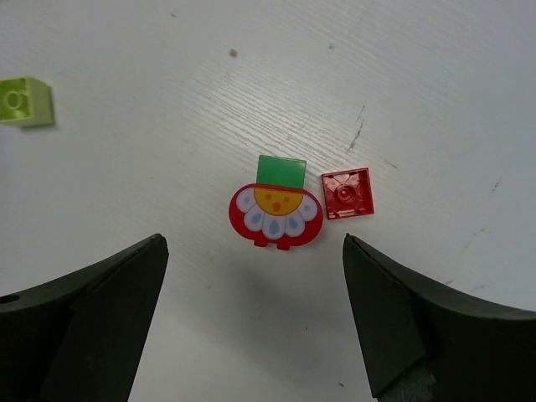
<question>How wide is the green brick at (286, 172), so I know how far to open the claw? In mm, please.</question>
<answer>Approximately 18 mm.</answer>
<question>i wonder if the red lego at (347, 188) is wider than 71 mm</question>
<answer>no</answer>
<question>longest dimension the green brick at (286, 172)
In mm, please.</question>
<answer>Somewhere around 30 mm.</answer>
